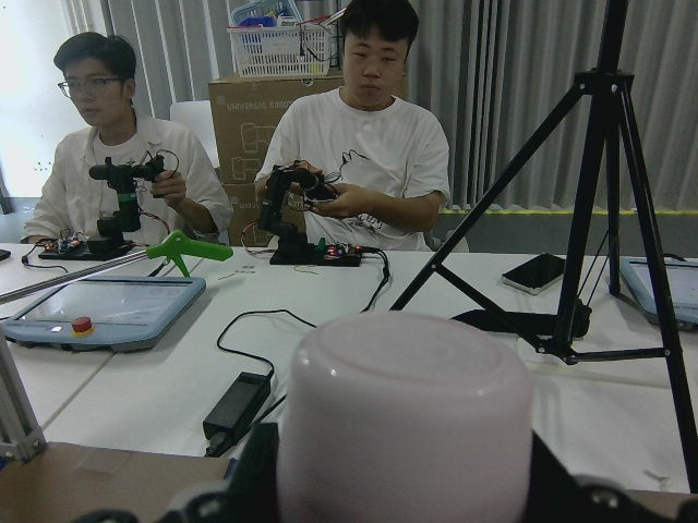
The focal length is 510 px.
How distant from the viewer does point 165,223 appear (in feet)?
4.537

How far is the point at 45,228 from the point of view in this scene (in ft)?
4.961

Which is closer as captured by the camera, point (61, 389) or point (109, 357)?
point (61, 389)

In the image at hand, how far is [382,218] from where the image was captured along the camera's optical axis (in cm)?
140.1

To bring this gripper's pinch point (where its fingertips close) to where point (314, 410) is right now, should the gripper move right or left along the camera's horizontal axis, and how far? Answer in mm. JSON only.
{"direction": "left", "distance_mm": 19}

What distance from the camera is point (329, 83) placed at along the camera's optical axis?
7.779 feet

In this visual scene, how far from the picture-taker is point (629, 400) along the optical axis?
0.687m

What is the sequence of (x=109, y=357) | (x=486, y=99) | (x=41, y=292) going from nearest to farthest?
(x=109, y=357)
(x=41, y=292)
(x=486, y=99)

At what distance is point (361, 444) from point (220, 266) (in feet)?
3.450

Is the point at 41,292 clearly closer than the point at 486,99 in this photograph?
Yes

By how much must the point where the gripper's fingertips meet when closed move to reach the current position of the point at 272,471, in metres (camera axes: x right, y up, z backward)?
(-0.032, 0.003, 0.029)

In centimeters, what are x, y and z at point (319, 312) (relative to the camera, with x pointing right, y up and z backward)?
(-5.9, -9.2, -92.3)

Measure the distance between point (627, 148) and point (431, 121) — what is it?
3.259 ft

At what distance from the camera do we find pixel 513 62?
9.838 ft

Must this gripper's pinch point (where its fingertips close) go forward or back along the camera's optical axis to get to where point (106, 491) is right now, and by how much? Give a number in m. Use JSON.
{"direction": "forward", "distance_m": 0.329}

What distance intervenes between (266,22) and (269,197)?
1.644 metres

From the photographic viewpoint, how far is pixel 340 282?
1025 millimetres

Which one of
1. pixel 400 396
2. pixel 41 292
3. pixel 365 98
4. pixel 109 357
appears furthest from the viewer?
pixel 365 98

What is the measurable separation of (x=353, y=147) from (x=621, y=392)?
990mm

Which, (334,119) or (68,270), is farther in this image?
(334,119)

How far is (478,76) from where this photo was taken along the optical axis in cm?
303.6

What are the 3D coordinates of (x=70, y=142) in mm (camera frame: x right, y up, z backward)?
(-849, 361, -1529)

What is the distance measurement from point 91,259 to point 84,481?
774 millimetres

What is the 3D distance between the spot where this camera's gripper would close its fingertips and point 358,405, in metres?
0.066

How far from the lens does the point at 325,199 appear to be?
1.317m

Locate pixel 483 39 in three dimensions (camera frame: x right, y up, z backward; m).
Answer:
(0.766, 1.285, -2.933)

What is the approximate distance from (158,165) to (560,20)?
103.82 inches
